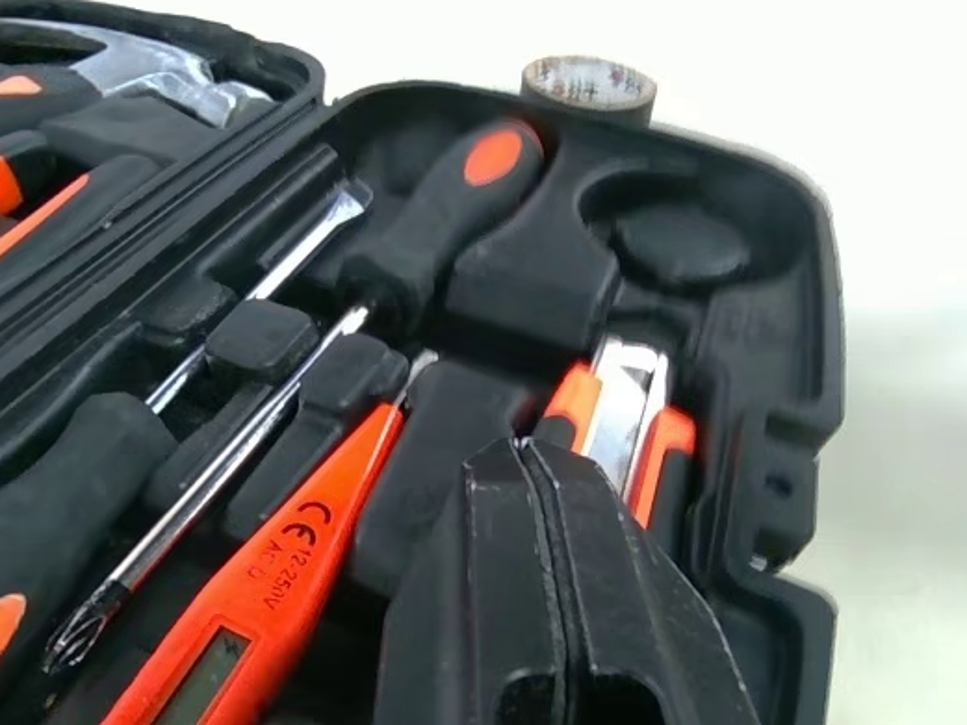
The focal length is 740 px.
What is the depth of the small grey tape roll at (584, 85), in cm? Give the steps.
Real span ≈ 4.7 cm
Edge pixels: (524, 70), (652, 102)
Span in pixels = √((652 − 524)² + (102 − 70)²) = 132 px
Distance = focal length × real span / span in pixels = 740 × 4.7 / 132 = 26.3 cm
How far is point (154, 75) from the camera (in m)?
0.212
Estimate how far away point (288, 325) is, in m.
0.144
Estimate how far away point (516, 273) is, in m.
0.162
